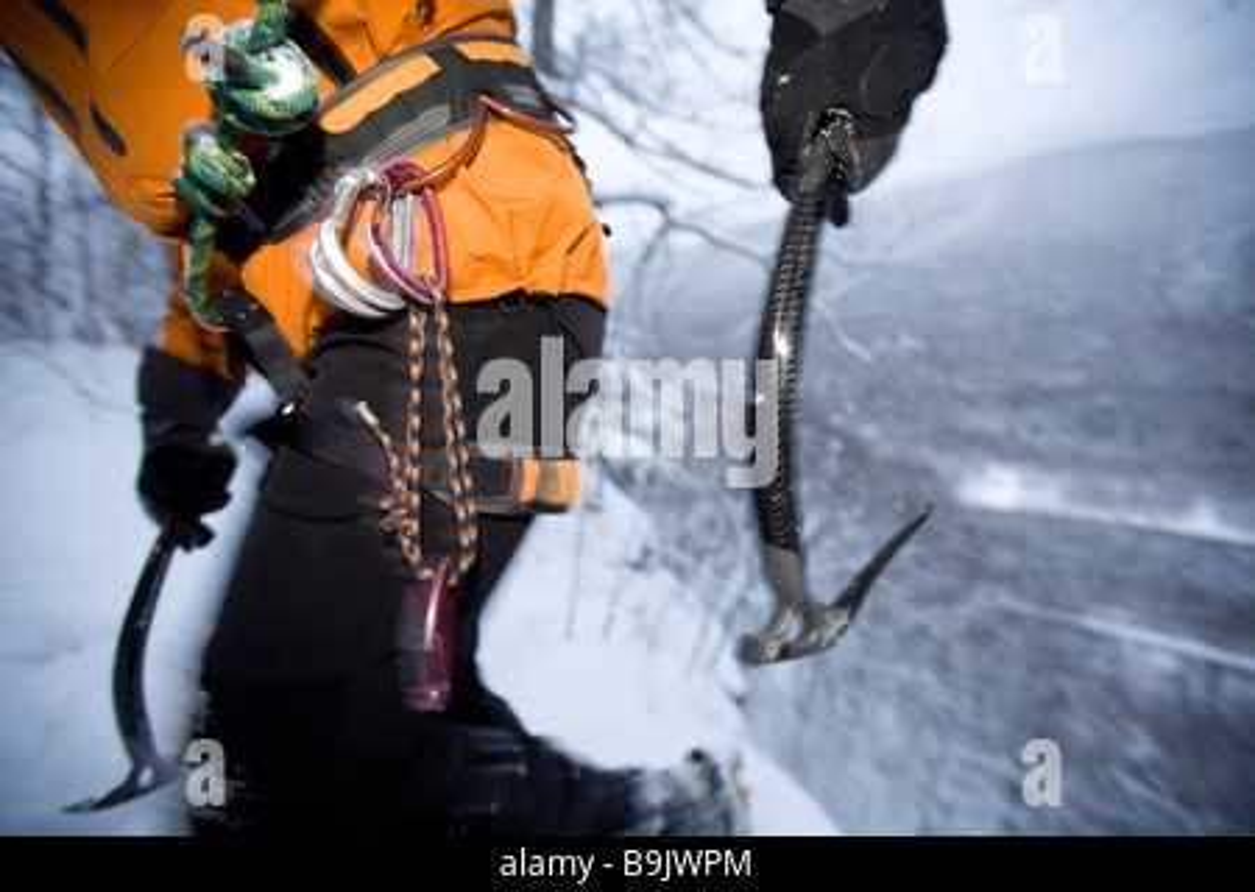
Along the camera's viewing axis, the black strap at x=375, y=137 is 58 centimeters out.
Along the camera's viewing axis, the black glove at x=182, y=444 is 95 centimeters out.
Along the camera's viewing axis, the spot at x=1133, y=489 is 119 centimeters out.
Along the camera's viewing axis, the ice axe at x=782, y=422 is 57 centimeters out.
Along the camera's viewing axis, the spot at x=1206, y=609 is 113 centimeters out.
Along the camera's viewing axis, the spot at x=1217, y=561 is 114 centimeters out.
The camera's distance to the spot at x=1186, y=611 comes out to 114 centimeters.
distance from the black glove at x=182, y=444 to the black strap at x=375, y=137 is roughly 63 centimeters
